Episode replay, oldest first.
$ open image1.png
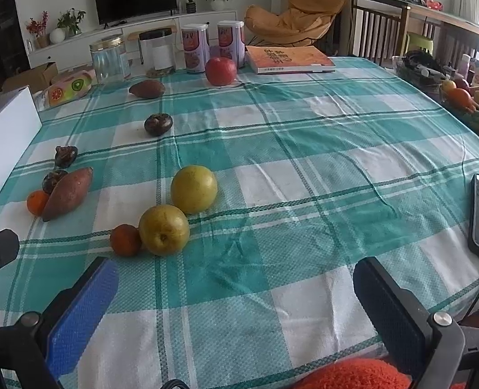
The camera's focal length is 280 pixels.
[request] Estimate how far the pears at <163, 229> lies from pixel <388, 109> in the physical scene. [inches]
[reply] 18.6
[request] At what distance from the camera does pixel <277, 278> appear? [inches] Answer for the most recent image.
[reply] 9.4
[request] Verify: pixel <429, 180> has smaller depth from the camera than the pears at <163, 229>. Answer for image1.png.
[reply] No
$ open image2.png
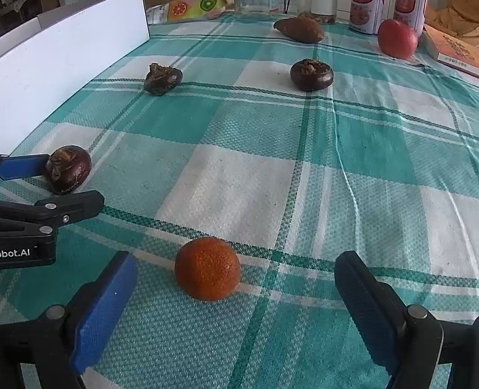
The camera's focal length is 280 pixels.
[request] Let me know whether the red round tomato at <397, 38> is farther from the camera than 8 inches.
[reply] Yes
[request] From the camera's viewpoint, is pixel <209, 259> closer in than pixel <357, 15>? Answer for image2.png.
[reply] Yes
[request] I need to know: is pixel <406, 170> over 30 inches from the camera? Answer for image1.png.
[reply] No
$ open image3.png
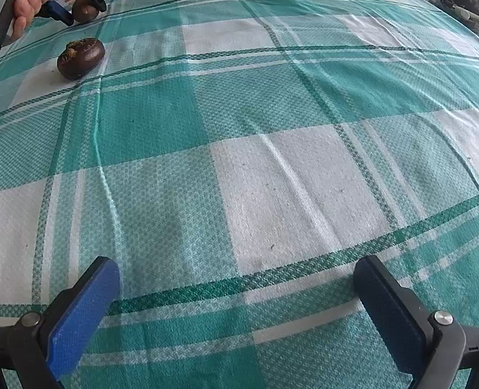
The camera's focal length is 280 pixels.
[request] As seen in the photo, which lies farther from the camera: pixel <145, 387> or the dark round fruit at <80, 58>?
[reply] dark round fruit at <80, 58>
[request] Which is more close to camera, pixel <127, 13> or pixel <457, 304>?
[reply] pixel <457, 304>
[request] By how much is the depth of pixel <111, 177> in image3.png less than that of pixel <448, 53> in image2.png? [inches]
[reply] 7.7
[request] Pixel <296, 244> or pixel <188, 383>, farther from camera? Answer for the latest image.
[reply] pixel <296, 244>
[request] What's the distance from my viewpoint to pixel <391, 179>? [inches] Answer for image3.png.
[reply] 5.4
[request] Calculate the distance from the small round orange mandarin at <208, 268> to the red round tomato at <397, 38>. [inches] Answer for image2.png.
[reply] 16.2
